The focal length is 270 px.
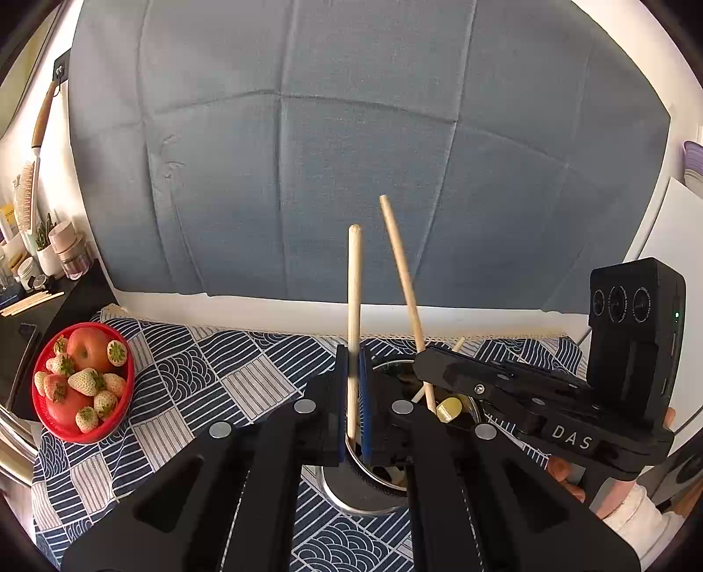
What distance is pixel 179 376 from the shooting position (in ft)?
0.994

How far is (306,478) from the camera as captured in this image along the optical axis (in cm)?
23.9

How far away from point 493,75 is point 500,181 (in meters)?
0.150

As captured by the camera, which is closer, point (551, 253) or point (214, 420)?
point (214, 420)

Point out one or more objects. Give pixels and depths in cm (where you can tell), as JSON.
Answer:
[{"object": "metal utensil cup", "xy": [347, 495], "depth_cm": 21.8}, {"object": "wooden chopstick", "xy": [354, 282], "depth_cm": 13.4}, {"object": "blue patterned tablecloth", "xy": [211, 374], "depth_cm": 31.7}, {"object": "blue-grey cloth", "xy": [352, 154], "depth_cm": 29.0}, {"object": "black side shelf", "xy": [66, 304]}]

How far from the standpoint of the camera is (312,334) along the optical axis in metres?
0.440

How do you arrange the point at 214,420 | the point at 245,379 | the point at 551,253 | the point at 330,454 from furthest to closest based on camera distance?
the point at 551,253 > the point at 245,379 > the point at 214,420 > the point at 330,454

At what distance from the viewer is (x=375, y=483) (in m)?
0.123

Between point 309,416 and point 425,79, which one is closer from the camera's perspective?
point 309,416

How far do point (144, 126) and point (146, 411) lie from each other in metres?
0.372

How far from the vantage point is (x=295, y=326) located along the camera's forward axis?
43.4 centimetres

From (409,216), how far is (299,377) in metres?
0.259

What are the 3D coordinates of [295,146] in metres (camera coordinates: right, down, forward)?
(-0.064, -0.161, 0.279)

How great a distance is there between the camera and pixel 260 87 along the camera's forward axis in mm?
229

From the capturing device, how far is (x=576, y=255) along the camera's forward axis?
402 mm

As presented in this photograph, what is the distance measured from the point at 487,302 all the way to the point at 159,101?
2.027ft

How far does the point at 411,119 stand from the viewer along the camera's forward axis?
26.4cm

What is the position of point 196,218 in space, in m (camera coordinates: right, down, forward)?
(-0.216, -0.095, 0.328)
